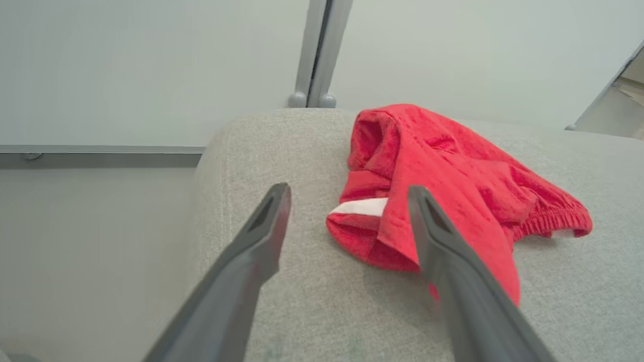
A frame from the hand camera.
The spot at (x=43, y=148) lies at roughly 59.1 centimetres from the camera.
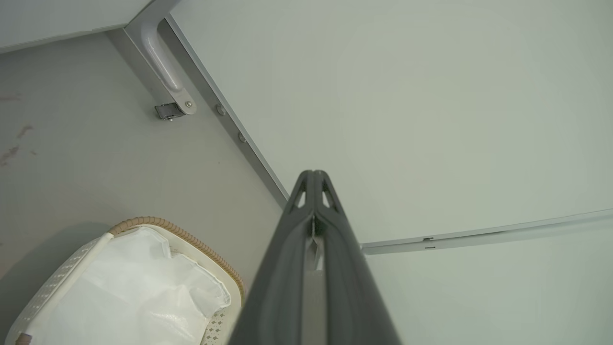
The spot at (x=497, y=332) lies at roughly 110.3 centimetres from the camera.
